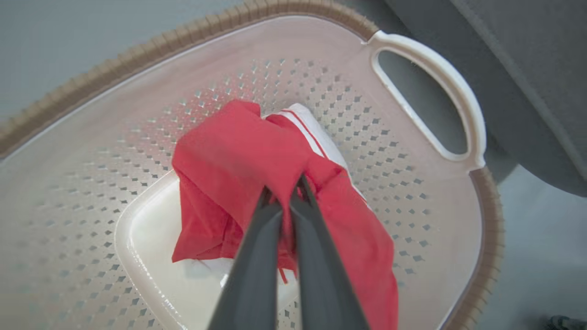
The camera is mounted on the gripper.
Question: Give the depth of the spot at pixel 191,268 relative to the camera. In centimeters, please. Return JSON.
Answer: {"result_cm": 23.2}

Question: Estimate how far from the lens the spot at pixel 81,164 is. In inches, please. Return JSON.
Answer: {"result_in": 5.8}

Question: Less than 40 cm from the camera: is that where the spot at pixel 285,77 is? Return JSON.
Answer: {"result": true}

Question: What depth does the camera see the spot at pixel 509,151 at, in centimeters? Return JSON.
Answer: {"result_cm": 28.1}

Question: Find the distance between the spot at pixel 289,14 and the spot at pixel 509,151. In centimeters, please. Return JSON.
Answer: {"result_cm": 32.6}

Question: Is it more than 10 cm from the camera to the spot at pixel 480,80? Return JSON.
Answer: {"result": true}

